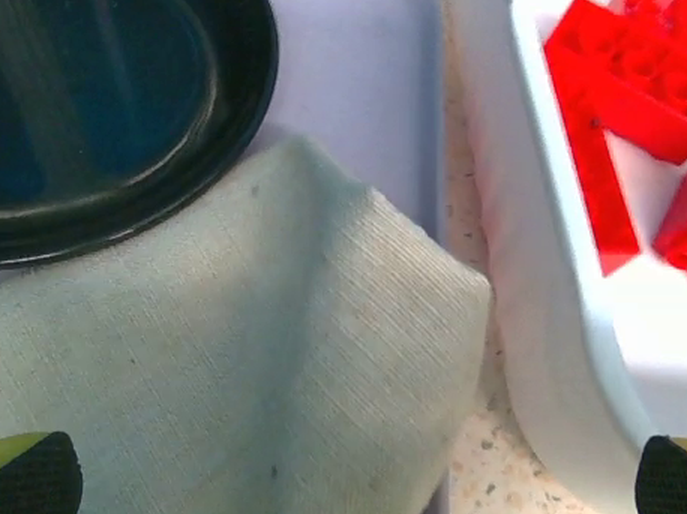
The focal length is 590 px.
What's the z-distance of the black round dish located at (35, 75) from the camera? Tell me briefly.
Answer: The camera is 6.8 inches from the black round dish located at (35, 75).
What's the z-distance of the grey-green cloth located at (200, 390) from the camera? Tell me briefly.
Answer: The camera is 5.1 inches from the grey-green cloth located at (200, 390).
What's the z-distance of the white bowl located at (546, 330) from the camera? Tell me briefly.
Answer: The camera is 5.0 inches from the white bowl located at (546, 330).
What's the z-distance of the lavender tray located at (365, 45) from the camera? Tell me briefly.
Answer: The camera is 8.4 inches from the lavender tray located at (365, 45).
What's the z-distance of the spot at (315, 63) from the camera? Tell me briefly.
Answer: The camera is 8.1 inches from the spot at (315, 63).
